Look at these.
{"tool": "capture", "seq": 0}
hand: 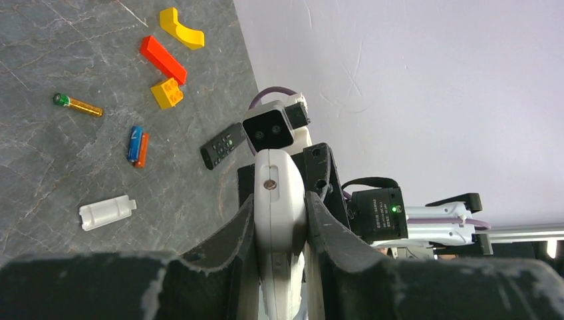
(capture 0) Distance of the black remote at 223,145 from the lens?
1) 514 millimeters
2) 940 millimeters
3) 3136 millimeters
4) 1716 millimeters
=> 1
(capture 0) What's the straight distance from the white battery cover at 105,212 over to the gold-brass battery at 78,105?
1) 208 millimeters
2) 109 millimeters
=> 2
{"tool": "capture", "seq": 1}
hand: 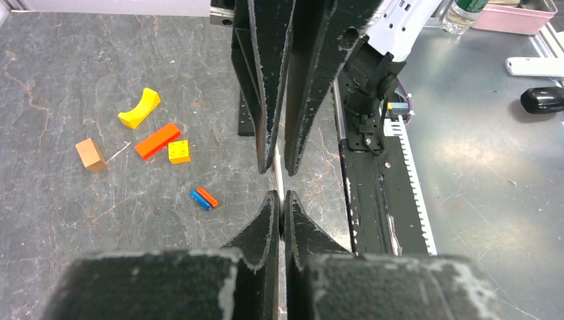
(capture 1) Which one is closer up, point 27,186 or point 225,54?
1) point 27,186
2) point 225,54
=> 1
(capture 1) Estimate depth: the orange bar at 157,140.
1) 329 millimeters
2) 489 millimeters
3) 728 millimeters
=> 2
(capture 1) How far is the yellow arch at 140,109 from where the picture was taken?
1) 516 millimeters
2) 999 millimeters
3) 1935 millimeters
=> 1
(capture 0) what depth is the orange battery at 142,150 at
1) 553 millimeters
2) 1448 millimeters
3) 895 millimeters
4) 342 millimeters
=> 4
